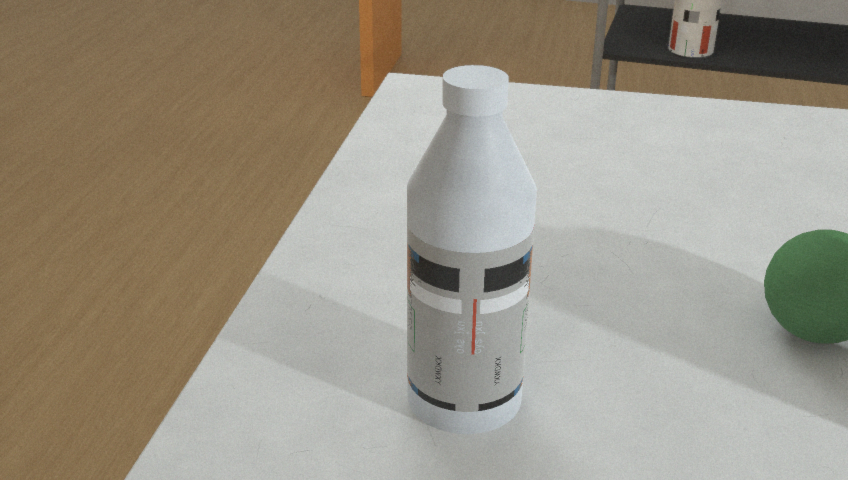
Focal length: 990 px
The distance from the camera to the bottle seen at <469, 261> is 18 inches.
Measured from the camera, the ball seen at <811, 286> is 22 inches away.
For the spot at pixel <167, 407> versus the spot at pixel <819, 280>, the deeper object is the spot at pixel <167, 407>.
